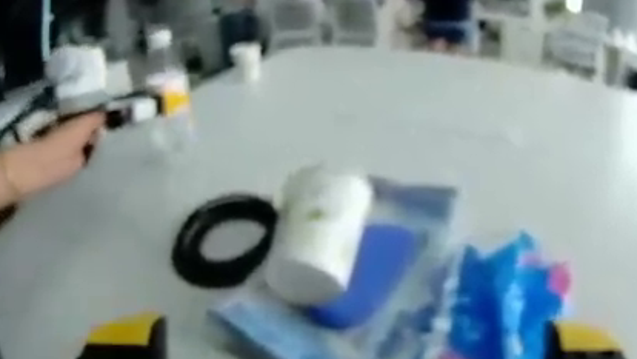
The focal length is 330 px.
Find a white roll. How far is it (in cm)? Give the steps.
Position in the image: (325, 207)
Opposite edges: (302, 304), (333, 172)
Size in the image = sqrt((333 - 302)^2 + (304 - 172)^2) = 136 px
Physical size ≈ 9.4 cm
Depth = focal length * physical size / size in the image = 330 * 9.4 / 136 = 22.8 cm
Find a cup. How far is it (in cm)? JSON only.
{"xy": [246, 56], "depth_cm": 72.9}
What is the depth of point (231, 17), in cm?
309.0
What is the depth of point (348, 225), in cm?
21.2
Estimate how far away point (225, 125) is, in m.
0.53
